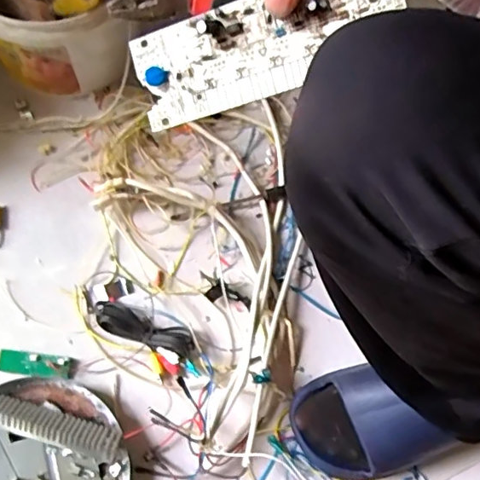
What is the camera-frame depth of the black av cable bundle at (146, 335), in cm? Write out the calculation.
Edges: (94, 306), (195, 351)
Physical size across the line of sight ≈ 12.8 cm
Size in pixels = √((195 − 94)² + (351 − 306)²) = 111 px
Focal length ≈ 540 px
Depth = focal length × physical size ÷ size in pixels = 540 × 12.8 ÷ 111 = 62.3 cm
